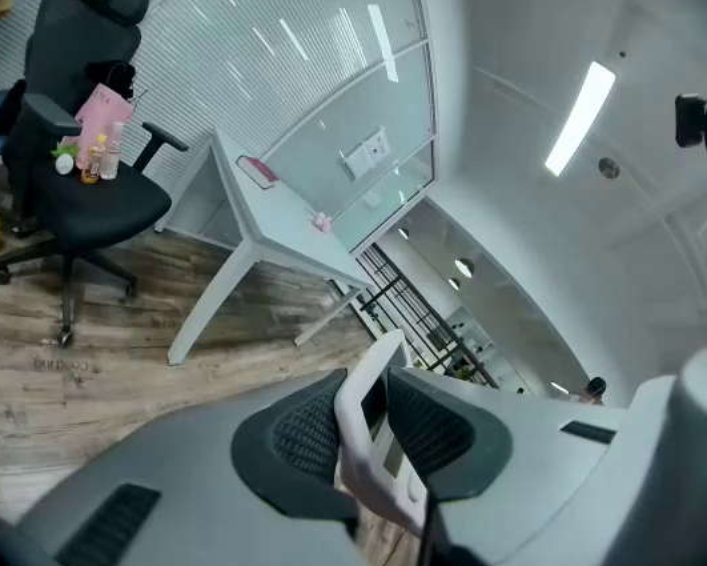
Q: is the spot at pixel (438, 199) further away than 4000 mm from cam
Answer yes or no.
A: No.
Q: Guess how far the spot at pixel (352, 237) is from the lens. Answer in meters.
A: Its depth is about 2.993 m.
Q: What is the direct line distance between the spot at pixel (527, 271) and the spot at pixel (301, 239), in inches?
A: Roughly 125.6 in in a straight line.
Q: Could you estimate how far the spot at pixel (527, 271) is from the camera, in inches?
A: 93.3 in from the camera.
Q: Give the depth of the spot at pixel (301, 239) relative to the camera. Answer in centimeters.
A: Close to 78.5 cm.
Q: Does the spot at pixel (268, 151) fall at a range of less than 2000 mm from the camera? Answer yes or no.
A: Yes.
